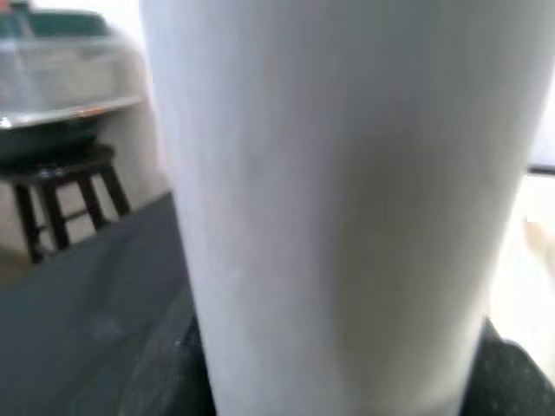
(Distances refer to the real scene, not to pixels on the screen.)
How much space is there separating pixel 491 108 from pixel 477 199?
13 mm

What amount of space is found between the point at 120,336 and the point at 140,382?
0.216m

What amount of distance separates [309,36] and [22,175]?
1.003 metres

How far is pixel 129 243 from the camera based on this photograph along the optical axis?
0.345m

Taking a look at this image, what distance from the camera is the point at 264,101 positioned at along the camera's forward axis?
4.3cm

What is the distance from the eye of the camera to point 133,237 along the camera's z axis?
354mm

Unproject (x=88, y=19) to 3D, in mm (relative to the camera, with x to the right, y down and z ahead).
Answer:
(-425, -417, 781)

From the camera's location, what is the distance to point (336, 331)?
5.5 centimetres

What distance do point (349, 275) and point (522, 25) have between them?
38 mm

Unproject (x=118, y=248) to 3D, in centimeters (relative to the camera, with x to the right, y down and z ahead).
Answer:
(-15.4, 4.2, 33.8)

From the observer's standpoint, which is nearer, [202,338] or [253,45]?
[253,45]

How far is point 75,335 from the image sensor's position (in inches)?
9.60

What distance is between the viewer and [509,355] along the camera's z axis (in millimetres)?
64

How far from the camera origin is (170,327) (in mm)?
62

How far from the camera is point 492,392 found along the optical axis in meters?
0.061

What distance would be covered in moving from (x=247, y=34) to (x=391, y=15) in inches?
0.63

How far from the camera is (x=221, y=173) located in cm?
4.9

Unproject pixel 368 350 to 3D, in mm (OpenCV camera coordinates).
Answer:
(15, 24, 57)

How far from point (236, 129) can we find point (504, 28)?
0.034m
